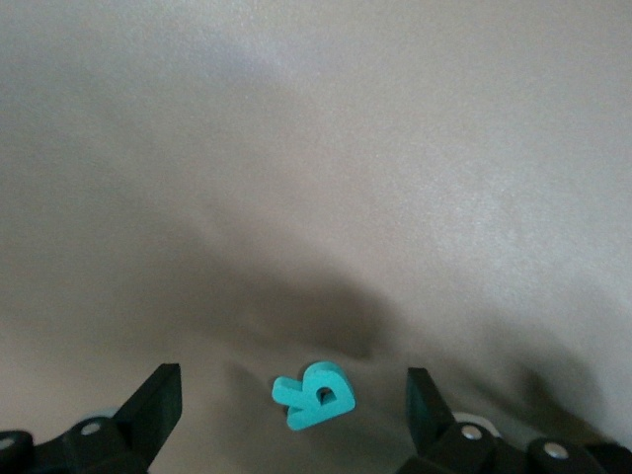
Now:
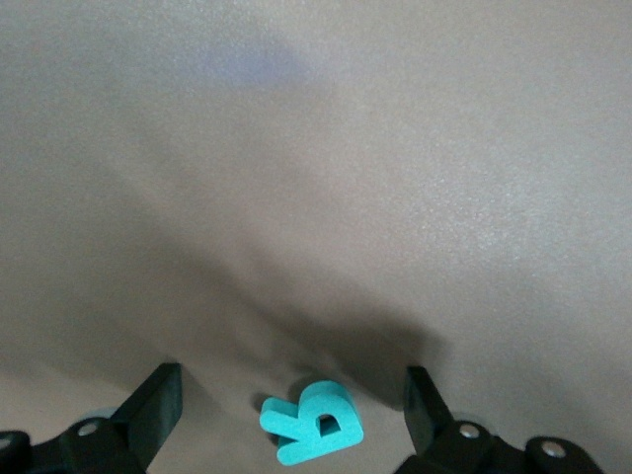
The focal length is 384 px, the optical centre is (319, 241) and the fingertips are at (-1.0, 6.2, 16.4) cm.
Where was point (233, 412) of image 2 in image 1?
[246, 383]
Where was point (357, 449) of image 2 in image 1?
[352, 416]
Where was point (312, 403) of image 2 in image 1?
[313, 379]
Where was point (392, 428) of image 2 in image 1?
[380, 397]
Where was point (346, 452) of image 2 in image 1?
[343, 419]
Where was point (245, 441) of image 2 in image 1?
[260, 411]
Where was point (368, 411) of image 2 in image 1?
[360, 383]
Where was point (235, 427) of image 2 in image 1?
[251, 399]
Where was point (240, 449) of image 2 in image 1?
[255, 416]
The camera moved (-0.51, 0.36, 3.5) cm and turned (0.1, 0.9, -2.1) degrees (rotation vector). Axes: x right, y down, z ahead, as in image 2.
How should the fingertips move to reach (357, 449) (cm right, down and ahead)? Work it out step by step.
In image 1: (352, 416)
Lens distortion: small
Without the rotation = (352, 416) rotated by (-0.1, -0.9, 2.1) degrees = (340, 418)
Parallax in y = 418 − 449 = -31 px
Pixels from centre = 418 − 241 = 177 px
Depth = (focal length × move down − pixels from centre × move ahead) / parallax = (384 × 0.36 − 177 × 3.5) / (-31) = (138.24 − 619.5) / (-31) = -481.26 / (-31) = 15.5 cm
Right of the camera = (x − centre x) × depth / focal length = (357 − 319) × 15.5 / 384 = 1.5 cm
Down from the camera = (y − centre y) × depth / focal length = (449 − 241) × 15.5 / 384 = 8.4 cm
Offset = (right, down, depth) − fingertips = (1.5, 8.4, 15.5) − (-1.0, 6.2, 16.4) = (2.5, 2.2, -0.9) cm
Between the fingers? no
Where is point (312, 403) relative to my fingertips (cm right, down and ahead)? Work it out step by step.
In image 1: (313, 379)
Lens distortion: small
Without the rotation = (313, 379) rotated by (-0.1, -0.9, 2.1) degrees = (302, 379)
Parallax in y = 379 − 403 = -24 px
Pixels from centre = 379 − 241 = 138 px
Depth = (focal length × move down − pixels from centre × move ahead) / parallax = (384 × 0.36 − 138 × 3.5) / (-24) = (138.24 − 483) / (-24) = -344.76 / (-24) = 14.4 cm
Right of the camera = (x − centre x) × depth / focal length = (312 − 319) × 14.4 / 384 = -0.3 cm
Down from the camera = (y − centre y) × depth / focal length = (403 − 241) × 14.4 / 384 = 6.1 cm
Offset = (right, down, depth) − fingertips = (-0.3, 6.1, 14.4) − (-1.0, 6.2, 16.4) = (0.7, -0.1, -2.0) cm
Between the fingers? yes
